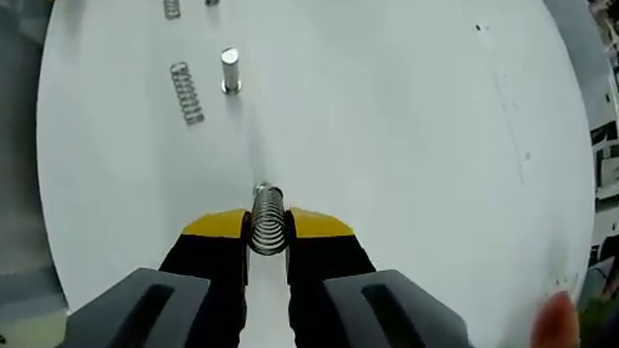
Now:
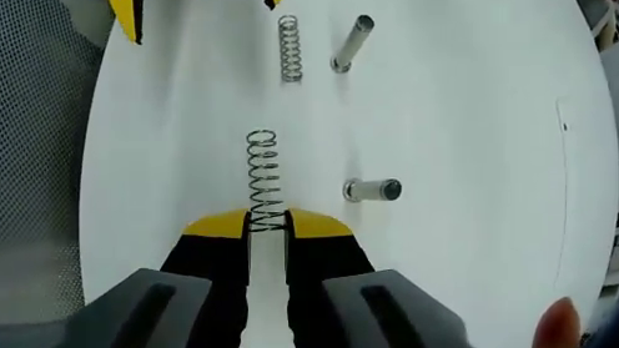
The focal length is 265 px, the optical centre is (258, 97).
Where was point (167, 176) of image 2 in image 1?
[91, 115]
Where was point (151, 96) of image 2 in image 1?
[76, 61]
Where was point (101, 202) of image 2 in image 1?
[48, 151]
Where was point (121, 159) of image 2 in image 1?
[59, 112]
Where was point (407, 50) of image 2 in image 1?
out of view
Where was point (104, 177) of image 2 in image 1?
[48, 131]
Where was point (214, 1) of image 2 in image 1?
out of view
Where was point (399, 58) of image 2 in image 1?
out of view
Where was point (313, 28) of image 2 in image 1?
out of view
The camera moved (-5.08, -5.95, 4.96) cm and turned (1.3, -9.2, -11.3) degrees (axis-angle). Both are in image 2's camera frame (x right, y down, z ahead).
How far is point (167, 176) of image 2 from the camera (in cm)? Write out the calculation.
Same point in image 1: (91, 115)
Lens distortion: too large to triangulate
Estimated depth ≈ 16.9 cm
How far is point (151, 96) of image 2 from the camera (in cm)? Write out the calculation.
Same point in image 1: (76, 61)
Lens distortion: too large to triangulate
Estimated depth ≈ 19.0 cm
